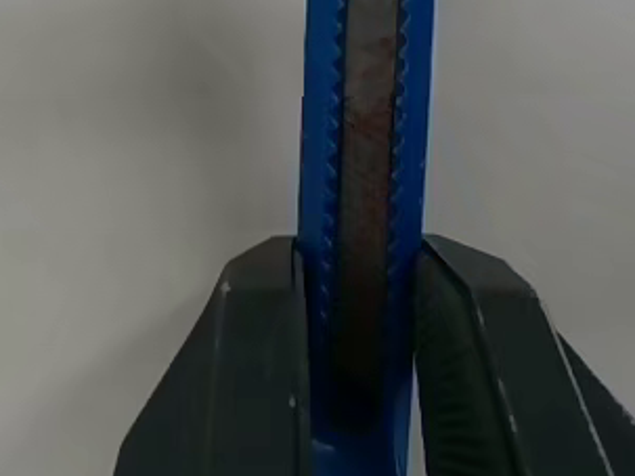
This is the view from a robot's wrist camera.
distance camera point [66, 273]
=> About 4.4 inches.
How far from the camera would you say point [160, 168] is?
=> 4.5 inches.
The cutter seen at [369, 7] and point [66, 273]: distance?
=> 2.1 inches
